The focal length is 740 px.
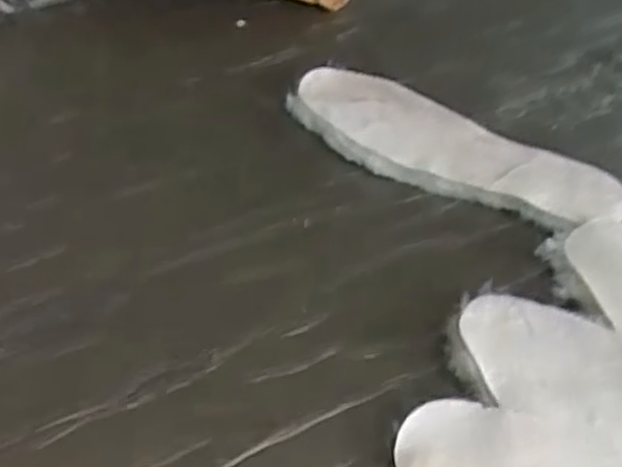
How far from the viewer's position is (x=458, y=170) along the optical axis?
1.790 feet

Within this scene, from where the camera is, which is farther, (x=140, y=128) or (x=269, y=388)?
(x=140, y=128)

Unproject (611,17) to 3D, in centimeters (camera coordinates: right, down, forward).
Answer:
(28.6, -20.6, 73.0)

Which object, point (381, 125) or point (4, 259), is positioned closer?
point (4, 259)

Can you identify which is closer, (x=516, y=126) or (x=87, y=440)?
(x=87, y=440)

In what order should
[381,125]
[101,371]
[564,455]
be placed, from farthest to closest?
1. [381,125]
2. [101,371]
3. [564,455]

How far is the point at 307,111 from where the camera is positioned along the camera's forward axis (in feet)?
1.945

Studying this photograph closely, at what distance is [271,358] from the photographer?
16.98 inches

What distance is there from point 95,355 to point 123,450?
0.064m

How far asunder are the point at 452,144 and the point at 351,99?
9.4cm

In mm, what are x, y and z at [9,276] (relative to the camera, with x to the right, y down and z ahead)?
(-197, 28, 468)

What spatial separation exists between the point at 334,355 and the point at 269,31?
389 mm

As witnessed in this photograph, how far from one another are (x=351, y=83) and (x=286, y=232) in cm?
17.6

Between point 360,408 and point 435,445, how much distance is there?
0.160 ft

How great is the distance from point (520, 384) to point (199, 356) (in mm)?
181

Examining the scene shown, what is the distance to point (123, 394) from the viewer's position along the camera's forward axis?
1.327ft

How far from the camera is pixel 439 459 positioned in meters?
0.375

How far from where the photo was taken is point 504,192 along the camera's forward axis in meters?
0.531

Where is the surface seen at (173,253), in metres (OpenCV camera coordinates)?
(-0.092, 0.014, 0.486)

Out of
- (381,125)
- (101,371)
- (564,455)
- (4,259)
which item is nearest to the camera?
(564,455)

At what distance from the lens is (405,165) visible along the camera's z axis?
551mm

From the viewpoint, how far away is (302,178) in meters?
0.552

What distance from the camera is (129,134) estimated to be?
588mm
